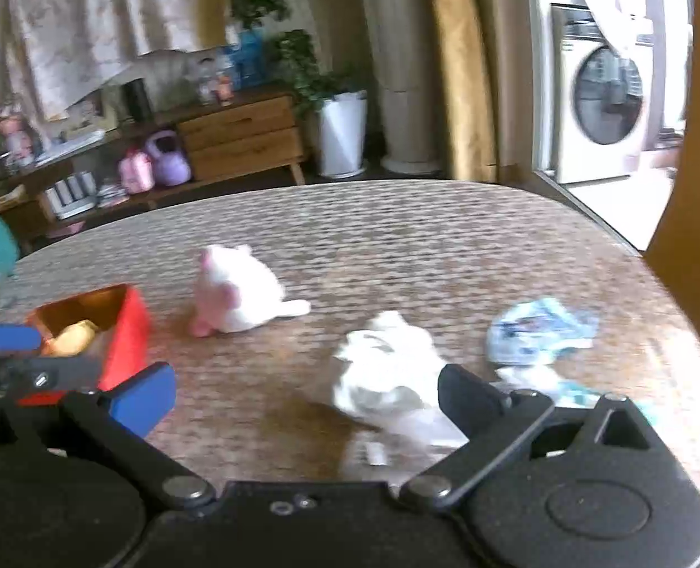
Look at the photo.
hey which is further back, the spot at pixel [613, 94] or the spot at pixel [597, 269]
Answer: The spot at pixel [613, 94]
Could you estimate how far the spot at pixel [364, 43] is from the camera?
Answer: 166 cm
Let me know the depth of the spot at pixel [61, 26].
Answer: 133 cm
Which one is deeper in the image, the spot at pixel [583, 37] or the spot at pixel [87, 157]?
Answer: The spot at pixel [87, 157]
Looking at this photo, what's the depth of the spot at pixel [237, 151]?
Answer: 171 cm
What is the direct line distance between the spot at pixel [61, 26] and the spot at pixel [597, 269]?
Answer: 224 cm
